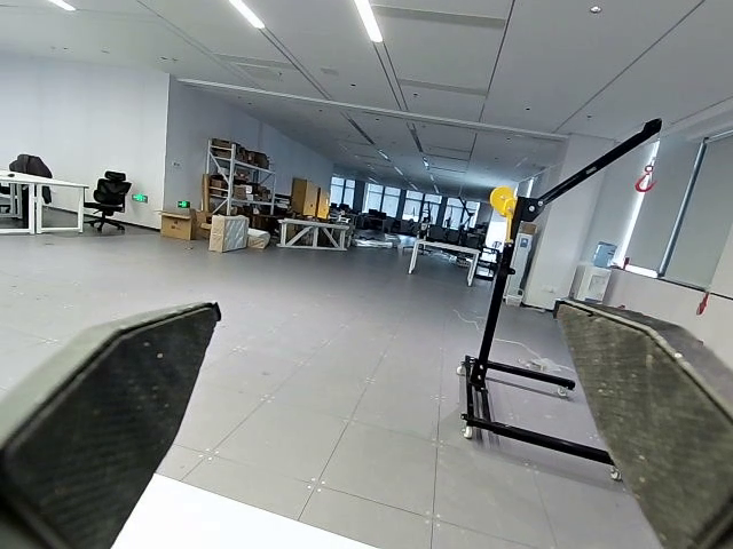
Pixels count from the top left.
Range to pixel (x=131, y=495)? [cm] Tell me briefly.

Seen from the camera, pixel (x=131, y=495) lies at a depth of 6.4 cm.

depth from camera for pixel (x=174, y=378)
[cm] Tell me briefly.

The camera is separated from pixel (x=174, y=378) by 7.8 cm.

Between pixel (x=131, y=495) and pixel (x=174, y=352), how far is it? [cm] Tell me briefly.

The segment joining pixel (x=174, y=352) and pixel (x=131, y=495) has a length of 2.8 cm.

